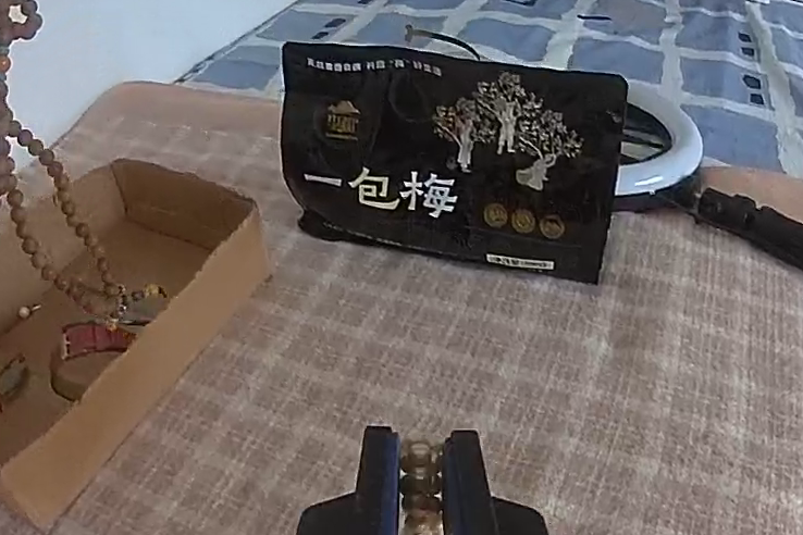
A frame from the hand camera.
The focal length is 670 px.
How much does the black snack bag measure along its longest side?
close to 23.7 cm
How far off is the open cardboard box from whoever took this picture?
The open cardboard box sits about 37.2 cm away.
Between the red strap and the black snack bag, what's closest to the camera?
The red strap.
